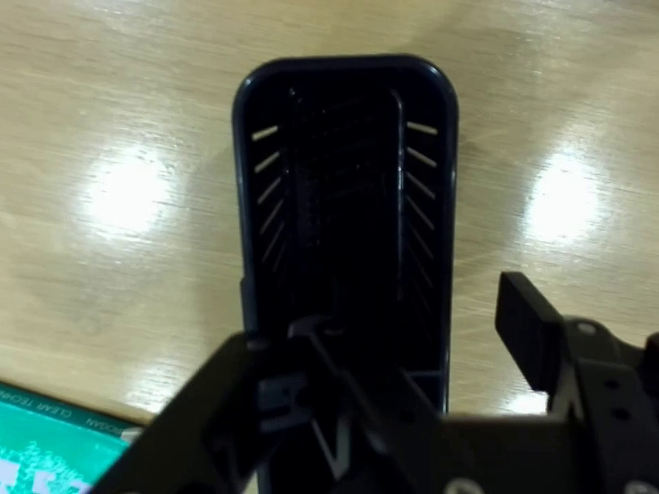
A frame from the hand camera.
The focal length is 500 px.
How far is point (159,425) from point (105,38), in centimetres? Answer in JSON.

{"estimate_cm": 21.2}

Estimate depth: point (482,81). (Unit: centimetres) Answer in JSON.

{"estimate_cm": 23.8}

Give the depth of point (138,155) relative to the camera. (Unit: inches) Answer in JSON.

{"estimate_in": 10.0}

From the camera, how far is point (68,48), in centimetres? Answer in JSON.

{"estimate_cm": 24.3}

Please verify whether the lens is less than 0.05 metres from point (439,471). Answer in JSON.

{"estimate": false}

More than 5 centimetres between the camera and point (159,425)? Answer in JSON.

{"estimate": true}

